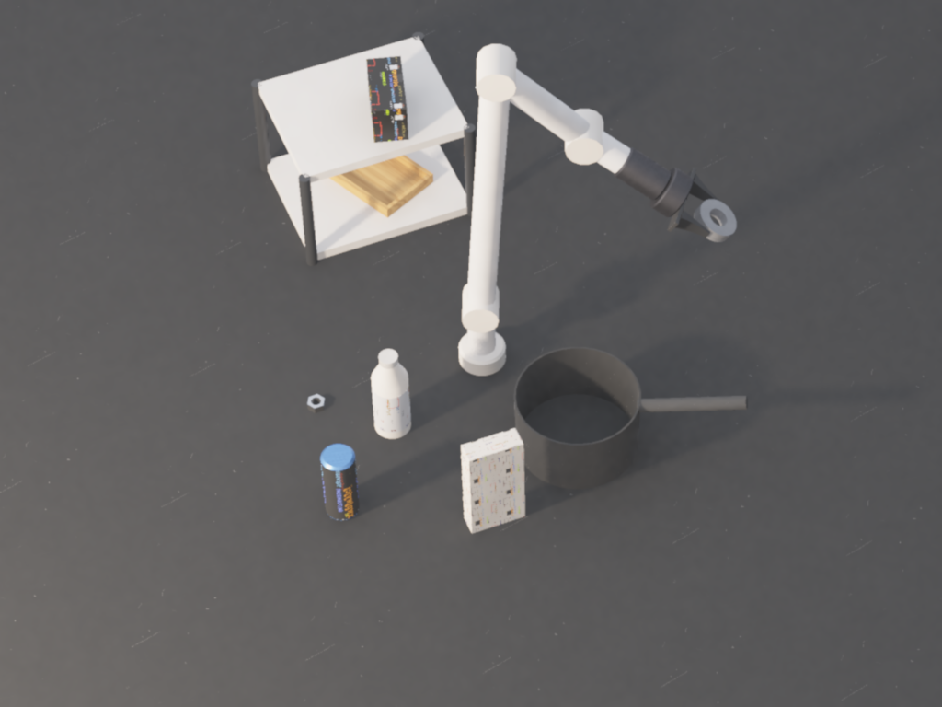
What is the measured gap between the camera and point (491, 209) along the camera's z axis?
4.764 m

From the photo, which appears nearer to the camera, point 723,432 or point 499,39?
point 723,432

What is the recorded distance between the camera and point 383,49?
525.1 cm

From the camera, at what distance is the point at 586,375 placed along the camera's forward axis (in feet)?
16.322

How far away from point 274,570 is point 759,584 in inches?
29.46

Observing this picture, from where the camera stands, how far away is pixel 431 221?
207.05 inches

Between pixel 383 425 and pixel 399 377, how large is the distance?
11.0cm

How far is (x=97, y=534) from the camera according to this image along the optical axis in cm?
485.8

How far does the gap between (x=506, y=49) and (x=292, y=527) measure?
84.4 cm

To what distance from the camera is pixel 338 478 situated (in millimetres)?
4777

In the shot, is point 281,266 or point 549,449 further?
point 281,266

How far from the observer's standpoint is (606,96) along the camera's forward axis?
17.891ft

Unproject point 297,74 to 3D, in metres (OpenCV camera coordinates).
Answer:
(-0.292, -0.469, 5.217)

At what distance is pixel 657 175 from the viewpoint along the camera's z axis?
4754 mm

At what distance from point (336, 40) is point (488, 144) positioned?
977 mm

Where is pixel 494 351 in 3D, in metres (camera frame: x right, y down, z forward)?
(0.038, -0.004, 5.035)

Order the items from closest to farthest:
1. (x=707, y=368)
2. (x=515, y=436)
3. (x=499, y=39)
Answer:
(x=515, y=436)
(x=707, y=368)
(x=499, y=39)
